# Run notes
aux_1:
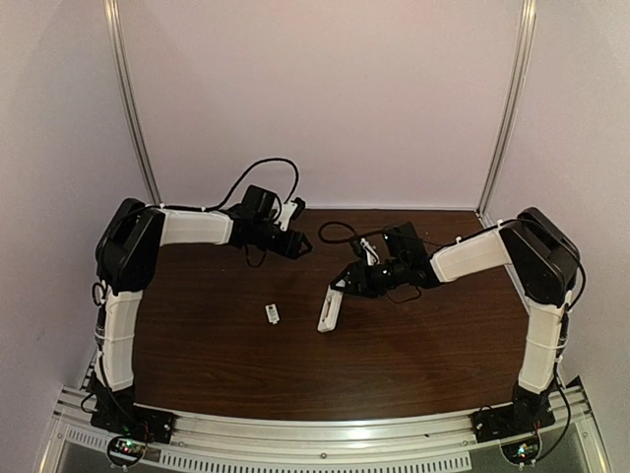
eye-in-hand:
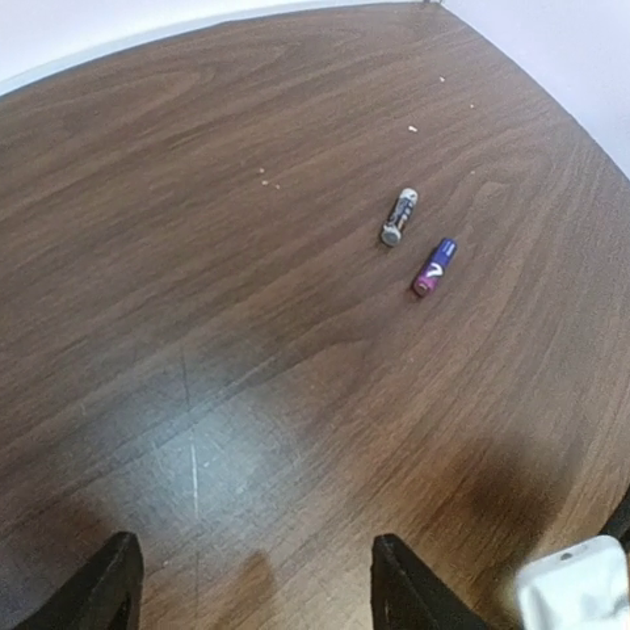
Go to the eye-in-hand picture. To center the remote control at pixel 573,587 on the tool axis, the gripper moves 13 centimeters right and 6 centimeters down.
